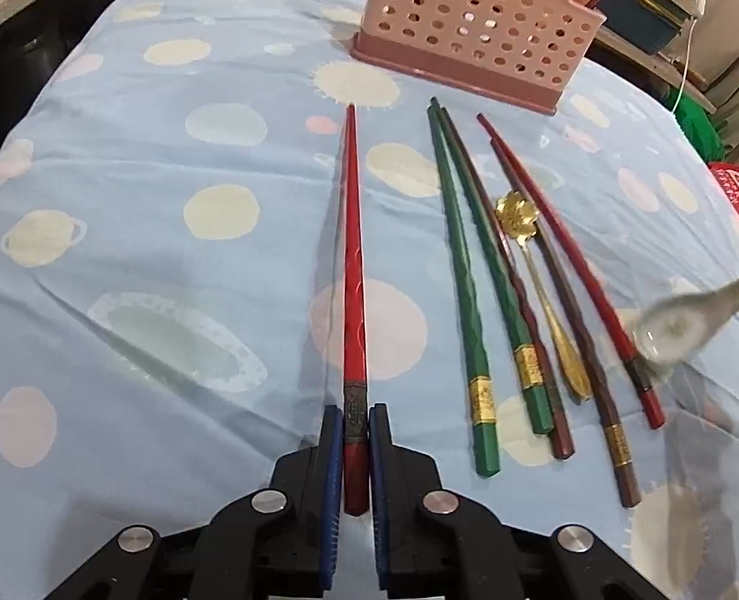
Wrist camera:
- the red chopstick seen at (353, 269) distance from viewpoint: 16.7cm
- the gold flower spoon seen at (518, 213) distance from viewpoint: 22.7cm
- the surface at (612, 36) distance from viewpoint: 61.9cm
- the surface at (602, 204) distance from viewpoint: 27.7cm
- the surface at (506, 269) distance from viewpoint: 21.0cm
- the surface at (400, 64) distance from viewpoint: 30.8cm
